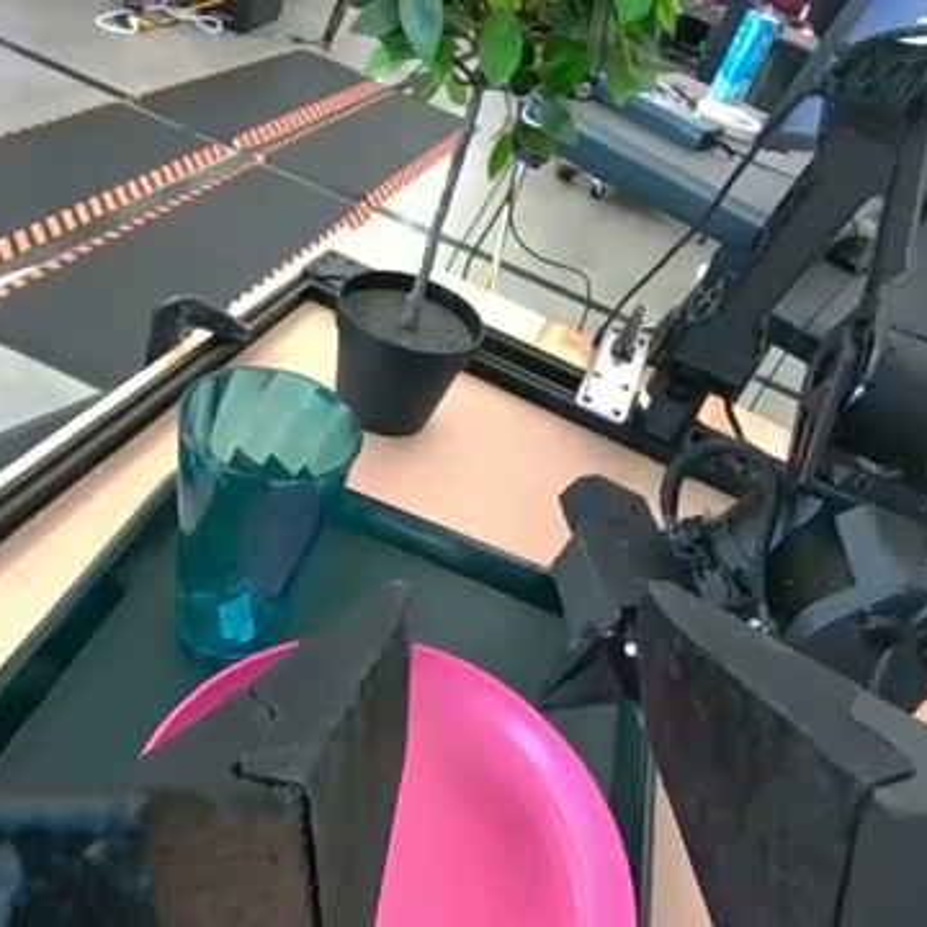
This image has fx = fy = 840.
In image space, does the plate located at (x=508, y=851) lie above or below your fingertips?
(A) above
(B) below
B
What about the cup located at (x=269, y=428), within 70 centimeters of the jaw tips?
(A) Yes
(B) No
A
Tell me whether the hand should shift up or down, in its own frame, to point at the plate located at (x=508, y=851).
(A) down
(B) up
A
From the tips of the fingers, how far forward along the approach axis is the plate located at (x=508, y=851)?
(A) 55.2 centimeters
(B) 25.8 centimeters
B
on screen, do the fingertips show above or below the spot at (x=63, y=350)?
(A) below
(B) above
A
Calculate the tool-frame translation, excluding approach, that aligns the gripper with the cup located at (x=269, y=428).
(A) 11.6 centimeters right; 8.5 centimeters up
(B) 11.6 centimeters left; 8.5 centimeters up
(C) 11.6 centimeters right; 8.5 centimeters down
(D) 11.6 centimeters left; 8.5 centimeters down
D
